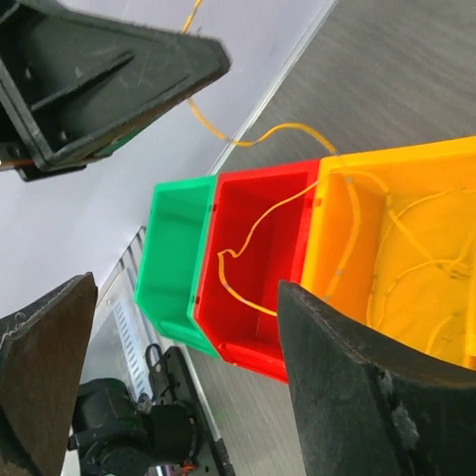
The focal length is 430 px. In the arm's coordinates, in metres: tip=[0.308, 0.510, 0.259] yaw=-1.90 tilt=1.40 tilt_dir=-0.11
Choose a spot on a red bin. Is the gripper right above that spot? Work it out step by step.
Red bin: pixel (247, 267)
Where the gripper would land: (466, 353)
Gap right in the picture: about -0.170 m
Gap up in the picture: about 0.102 m
Picture right, in the arm's axes = (cos(yaw), sin(yaw)) = (cos(-1.90), sin(-1.90)) = (-0.323, -0.946)
Picture up, in the arm's axes = (-sin(yaw), cos(yaw)) = (0.946, -0.323)
Move = gap right * picture right + gap up * picture up = -0.170 * (-0.323, -0.946) + 0.102 * (0.946, -0.323) = (0.151, 0.128) m
Target = tip + move = (0.308, 0.510) + (0.151, 0.128) = (0.459, 0.638) m
Length of the move = sqrt(0.151^2 + 0.128^2) = 0.198 m
Lined up (within 0.02 m)? 0.198 >= 0.02, so no
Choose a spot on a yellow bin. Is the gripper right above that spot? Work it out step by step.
Yellow bin: pixel (415, 238)
Where the gripper would land: (466, 353)
Gap right in the picture: about -0.016 m
Gap up in the picture: about 0.087 m
Picture right, in the arm's axes = (cos(yaw), sin(yaw)) = (cos(-1.90), sin(-1.90)) = (-0.323, -0.946)
Picture up, in the arm's axes = (-sin(yaw), cos(yaw)) = (0.946, -0.323)
Move = gap right * picture right + gap up * picture up = -0.016 * (-0.323, -0.946) + 0.087 * (0.946, -0.323) = (0.087, -0.013) m
Target = tip + move = (0.308, 0.510) + (0.087, -0.013) = (0.395, 0.497) m
Length of the move = sqrt(0.087^2 + (-0.013)^2) = 0.088 m
Lined up (within 0.02 m)? 0.088 >= 0.02, so no
